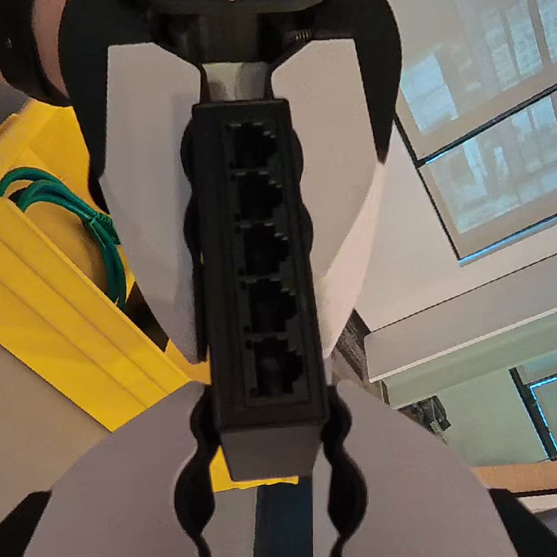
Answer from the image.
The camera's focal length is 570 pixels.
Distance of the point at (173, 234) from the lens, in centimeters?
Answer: 15.5
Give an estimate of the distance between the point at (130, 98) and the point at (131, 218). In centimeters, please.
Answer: 3.7
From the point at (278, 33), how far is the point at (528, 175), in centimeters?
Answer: 347.3
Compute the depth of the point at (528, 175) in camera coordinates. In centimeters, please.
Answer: 336.1
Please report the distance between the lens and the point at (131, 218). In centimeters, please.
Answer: 15.7
